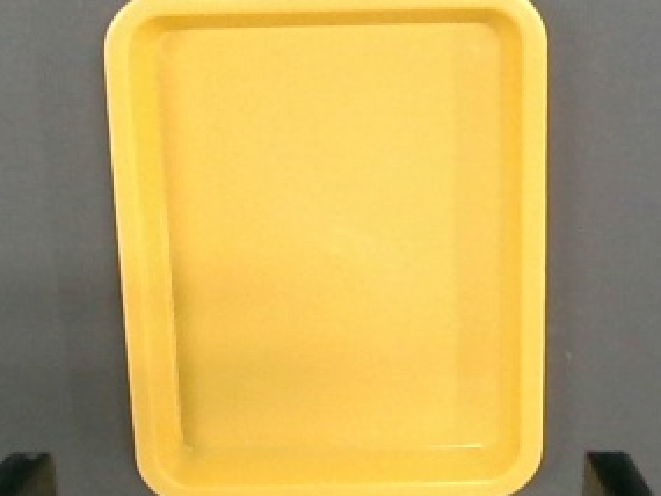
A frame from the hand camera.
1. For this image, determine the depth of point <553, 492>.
0.632 m.
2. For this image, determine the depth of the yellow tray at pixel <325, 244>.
0.588 m.
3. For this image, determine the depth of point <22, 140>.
0.582 m.
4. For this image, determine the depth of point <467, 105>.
0.560 m.
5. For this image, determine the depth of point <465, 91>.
0.558 m.
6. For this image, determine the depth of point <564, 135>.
0.565 m.
